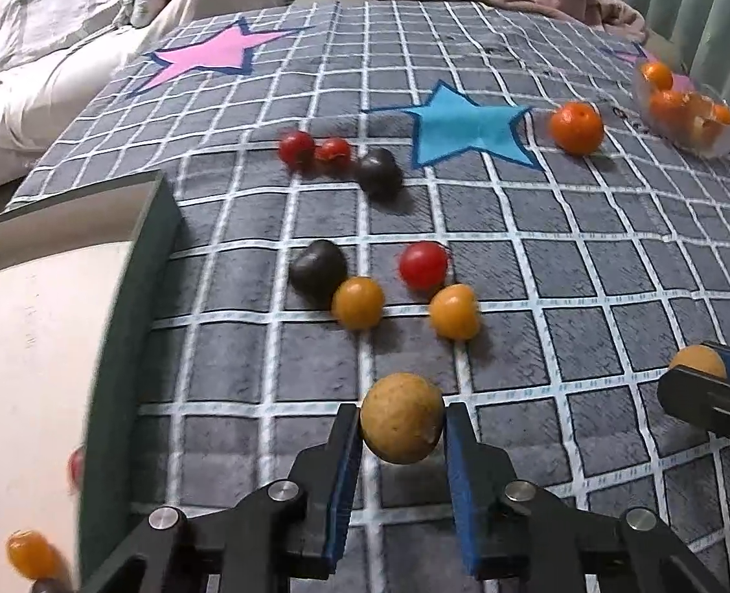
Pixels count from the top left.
the depth at the dark plum at column 377, row 172?
=> Somewhere near 20.2 cm.
What's the distance from my viewpoint to pixel column 483, row 228?
=> I'd estimate 20.0 cm.
Is pixel column 147, row 391 nearer to the camera than pixel column 389, row 559, or the other way round?
=> Pixel column 389, row 559, by the look of it.
What's the depth to pixel column 322, row 484?
=> Estimated at 8.2 cm.
Pixel column 400, row 550 closer than 20 cm to the lens?
=> yep
